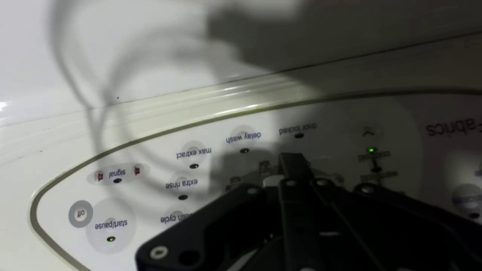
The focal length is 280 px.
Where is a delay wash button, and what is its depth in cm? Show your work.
Location: (81, 212)
Endpoints: (80, 200), (80, 227)
Apparent span = 227 - 200 = 27 px
True span ≈ 1.8 cm
Depth = focal length · true span / apparent span = 280 · 1.8 / 27 = 18.7 cm
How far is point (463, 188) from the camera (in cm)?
16.2
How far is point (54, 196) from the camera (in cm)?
19.7
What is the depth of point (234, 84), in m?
0.197
